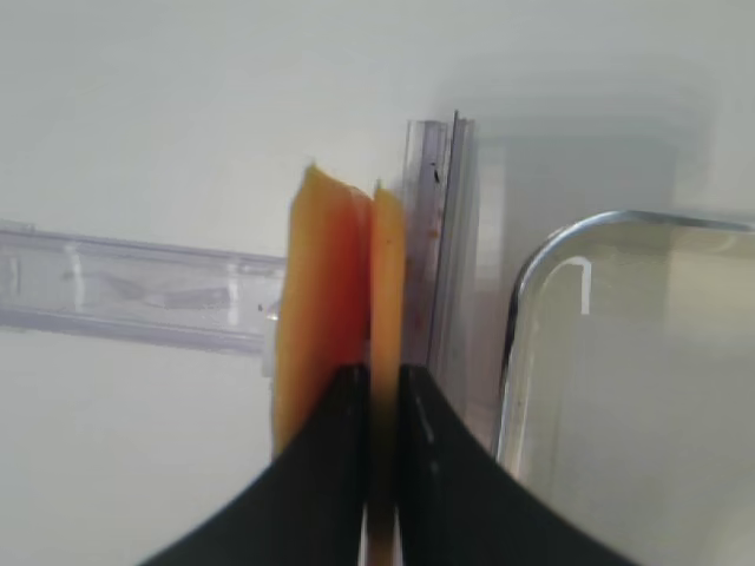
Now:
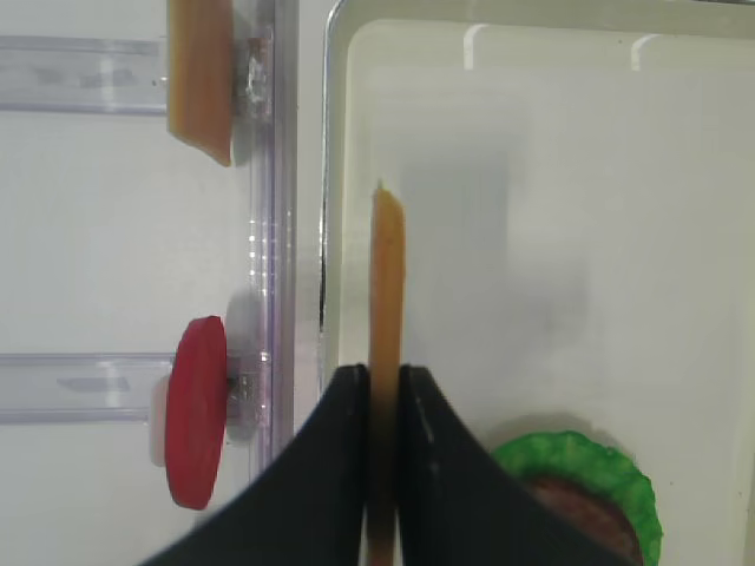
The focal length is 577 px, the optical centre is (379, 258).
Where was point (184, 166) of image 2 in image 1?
hidden
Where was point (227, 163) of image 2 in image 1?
hidden
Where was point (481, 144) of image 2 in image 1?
[738, 440]
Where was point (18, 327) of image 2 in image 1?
out of view
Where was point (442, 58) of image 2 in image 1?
[691, 307]
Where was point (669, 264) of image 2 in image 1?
out of view
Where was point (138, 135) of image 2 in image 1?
[235, 375]
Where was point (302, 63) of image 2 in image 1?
[470, 303]
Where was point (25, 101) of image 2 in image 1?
[97, 320]
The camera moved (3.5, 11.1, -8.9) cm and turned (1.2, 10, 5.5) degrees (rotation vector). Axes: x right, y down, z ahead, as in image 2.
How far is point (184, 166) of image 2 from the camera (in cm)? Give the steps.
In image 1: hidden, so can't triangulate
Depth by eye: about 28.2 cm
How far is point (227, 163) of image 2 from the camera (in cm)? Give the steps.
In image 1: hidden, so can't triangulate
Depth by eye: about 26.2 cm
